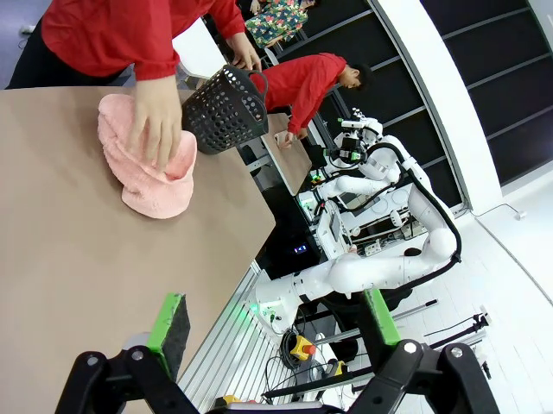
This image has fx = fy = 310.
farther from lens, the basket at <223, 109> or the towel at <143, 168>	The basket
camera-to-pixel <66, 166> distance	0.451m
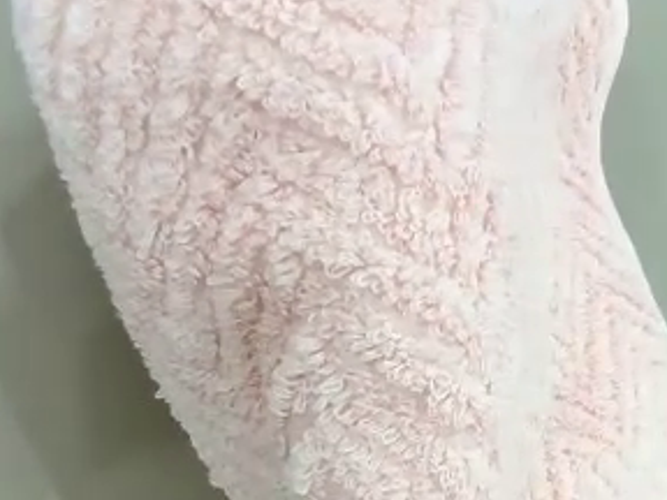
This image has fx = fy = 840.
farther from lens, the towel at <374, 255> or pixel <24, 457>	Pixel <24, 457>
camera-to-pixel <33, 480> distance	0.185m
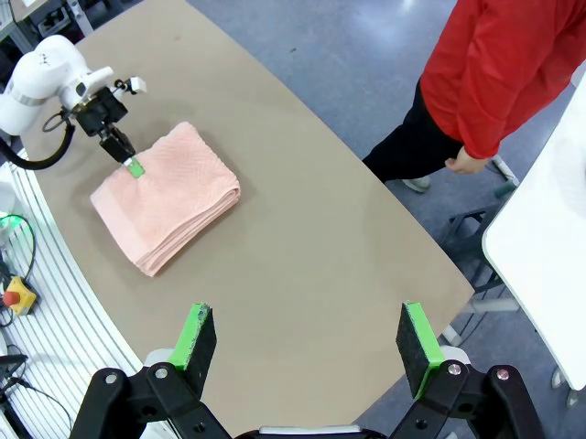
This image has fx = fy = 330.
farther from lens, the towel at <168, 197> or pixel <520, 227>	Pixel <520, 227>
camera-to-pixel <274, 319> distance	0.592m
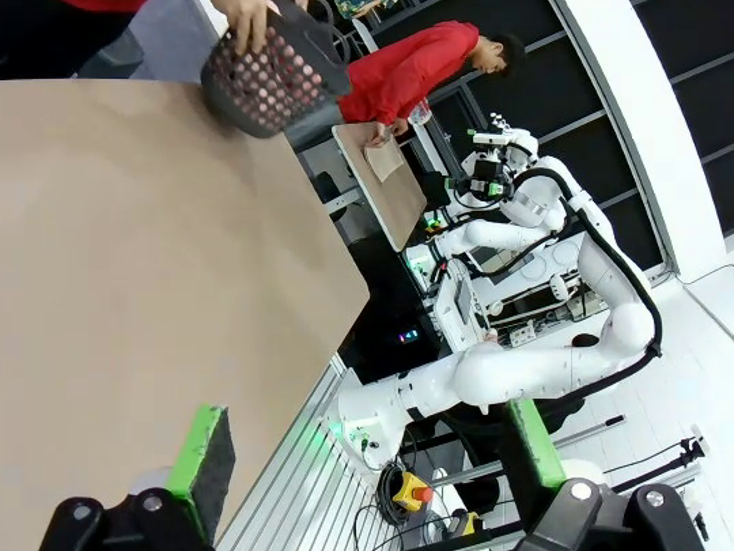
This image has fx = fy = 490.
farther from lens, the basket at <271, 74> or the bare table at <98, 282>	The basket
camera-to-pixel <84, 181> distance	0.530m
